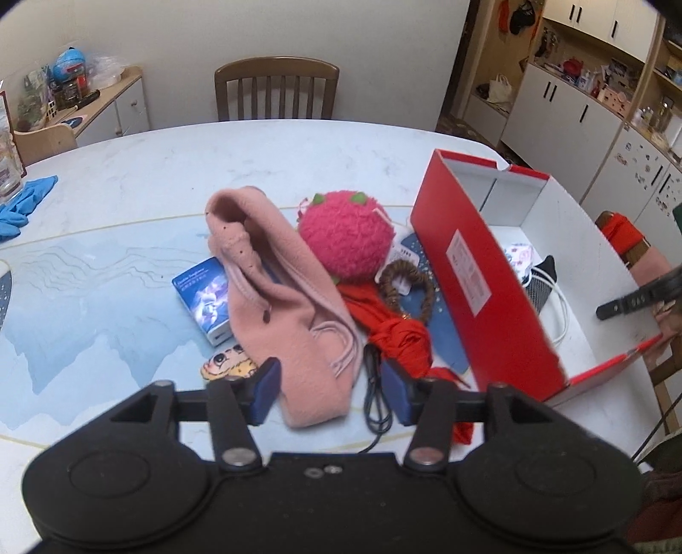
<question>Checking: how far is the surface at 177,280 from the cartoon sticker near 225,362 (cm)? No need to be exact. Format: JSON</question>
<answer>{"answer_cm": 10}</answer>
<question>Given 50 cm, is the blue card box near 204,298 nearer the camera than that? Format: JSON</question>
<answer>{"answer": true}</answer>
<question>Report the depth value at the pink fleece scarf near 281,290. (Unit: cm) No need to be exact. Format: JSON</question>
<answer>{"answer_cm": 26}</answer>
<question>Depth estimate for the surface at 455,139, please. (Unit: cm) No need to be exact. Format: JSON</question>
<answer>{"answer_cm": 61}</answer>
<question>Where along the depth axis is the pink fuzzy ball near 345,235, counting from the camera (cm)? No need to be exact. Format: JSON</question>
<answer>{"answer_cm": 27}</answer>
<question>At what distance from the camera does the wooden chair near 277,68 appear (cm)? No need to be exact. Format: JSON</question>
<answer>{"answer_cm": 89}</answer>
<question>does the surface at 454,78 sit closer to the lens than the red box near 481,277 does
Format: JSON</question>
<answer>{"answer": false}</answer>
